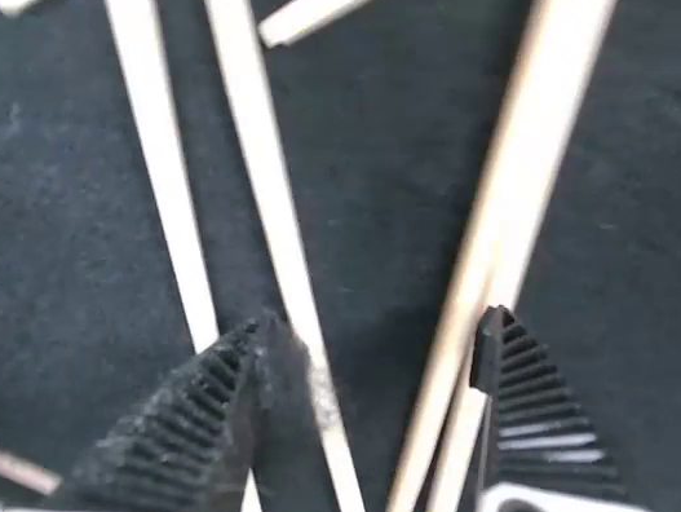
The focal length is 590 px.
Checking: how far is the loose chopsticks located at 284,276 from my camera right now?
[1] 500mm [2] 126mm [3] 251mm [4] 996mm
[2]
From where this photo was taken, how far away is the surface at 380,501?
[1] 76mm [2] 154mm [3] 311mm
[2]
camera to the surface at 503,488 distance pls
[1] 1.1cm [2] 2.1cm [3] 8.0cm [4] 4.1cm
[3]
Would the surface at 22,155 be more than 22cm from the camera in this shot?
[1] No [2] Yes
[1]
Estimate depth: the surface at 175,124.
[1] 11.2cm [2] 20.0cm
[1]
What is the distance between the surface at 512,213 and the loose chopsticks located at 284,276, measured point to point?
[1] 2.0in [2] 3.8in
[1]
